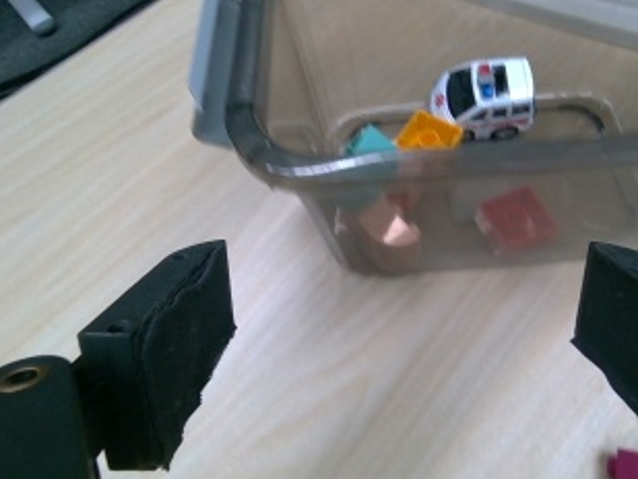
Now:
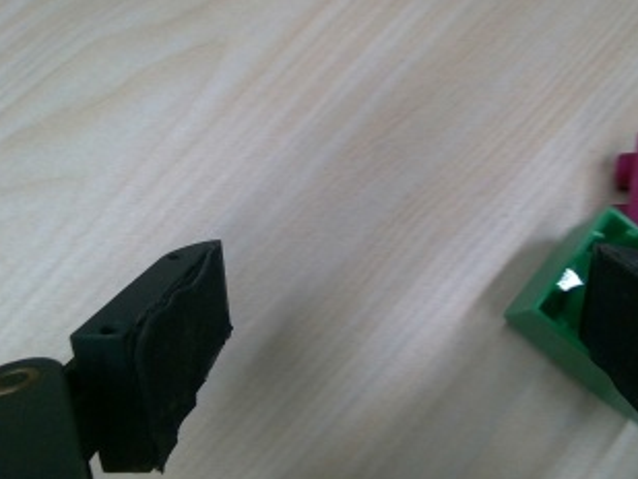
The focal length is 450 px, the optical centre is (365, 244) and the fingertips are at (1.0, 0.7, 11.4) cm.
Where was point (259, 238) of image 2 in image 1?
out of view
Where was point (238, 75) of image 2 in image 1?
[376, 401]
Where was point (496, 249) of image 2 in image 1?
out of view
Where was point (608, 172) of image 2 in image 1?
[604, 467]
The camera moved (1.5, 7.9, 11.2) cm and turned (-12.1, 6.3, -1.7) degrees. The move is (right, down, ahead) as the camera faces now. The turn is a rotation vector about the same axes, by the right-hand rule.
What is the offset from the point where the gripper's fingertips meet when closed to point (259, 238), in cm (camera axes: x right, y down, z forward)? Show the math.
Match in image 1: out of view, so can't triangulate
Depth ≈ 12.3 cm
Right of the camera = (x - centre x) · depth / focal length = (259 - 365) · 12.3 / 450 = -2.9 cm
Down from the camera = (y - centre y) · depth / focal length = (238 - 244) · 12.3 / 450 = -0.2 cm
Offset = (right, down, depth) - fingertips = (-2.9, -0.2, 12.3) - (1.0, 0.7, 11.4) = (-3.9, -0.9, 0.9) cm
If I closed now, would that point be between the fingertips? maybe
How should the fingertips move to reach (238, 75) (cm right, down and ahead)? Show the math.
Match in image 1: (376, 401)
Lens distortion: small
With the camera's turn undone = (376, 401) rotated by (12.1, -6.3, 1.7) degrees = (324, 300)
Disparity in y = 300 - 75 = 225 px
Pixels from centre = 300 - 244 = 56 px
Depth = (focal length · move down - pixels from centre · move ahead) / disparity = (450 · 7.9 - 56 · 11.2) / 225 = (3555 - 627.2) / 225 = 2927.8 / 225 = 13.0 cm
Right of the camera = (x - centre x) · depth / focal length = (238 - 365) · 13.0 / 450 = -3.7 cm
Down from the camera = (y - centre y) · depth / focal length = (75 - 244) · 13.0 / 450 = -4.9 cm
Offset = (right, down, depth) - fingertips = (-3.7, -4.9, 13.0) - (1.0, 0.7, 11.4) = (-4.7, -5.6, 1.6) cm
If I closed now, would that point be between the fingertips? no
